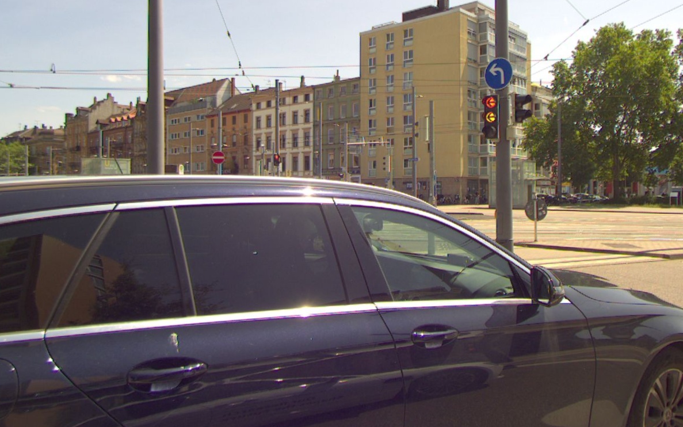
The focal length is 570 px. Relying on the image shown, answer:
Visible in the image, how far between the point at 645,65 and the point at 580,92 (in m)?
8.17

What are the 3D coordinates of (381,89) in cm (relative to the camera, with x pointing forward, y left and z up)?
(7530, -530, 1593)

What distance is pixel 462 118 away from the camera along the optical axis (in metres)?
69.0

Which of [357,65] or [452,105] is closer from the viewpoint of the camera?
[452,105]

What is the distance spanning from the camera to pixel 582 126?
218 ft

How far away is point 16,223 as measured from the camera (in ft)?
5.56

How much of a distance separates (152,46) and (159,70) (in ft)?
1.22

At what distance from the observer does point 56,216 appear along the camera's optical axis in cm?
172

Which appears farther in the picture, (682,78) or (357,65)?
(357,65)

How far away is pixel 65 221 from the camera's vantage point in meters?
1.76

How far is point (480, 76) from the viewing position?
11.1 m

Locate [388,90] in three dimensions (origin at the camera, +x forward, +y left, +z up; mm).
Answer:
(74520, -6172, 15743)

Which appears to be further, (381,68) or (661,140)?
(381,68)

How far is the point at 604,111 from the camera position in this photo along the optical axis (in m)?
62.0

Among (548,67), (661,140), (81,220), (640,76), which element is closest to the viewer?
(81,220)

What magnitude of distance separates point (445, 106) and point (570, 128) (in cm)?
1441

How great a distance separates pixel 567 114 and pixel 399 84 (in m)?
20.7

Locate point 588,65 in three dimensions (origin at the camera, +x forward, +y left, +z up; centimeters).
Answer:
(6462, -2820, 1628)

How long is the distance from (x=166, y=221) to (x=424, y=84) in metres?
71.4

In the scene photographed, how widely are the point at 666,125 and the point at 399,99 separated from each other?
3096 cm

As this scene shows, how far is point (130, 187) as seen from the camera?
75.3 inches

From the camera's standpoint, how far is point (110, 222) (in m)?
1.87

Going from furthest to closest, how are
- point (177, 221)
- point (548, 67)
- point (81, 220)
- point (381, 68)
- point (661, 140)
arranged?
point (381, 68) > point (548, 67) > point (661, 140) > point (177, 221) > point (81, 220)
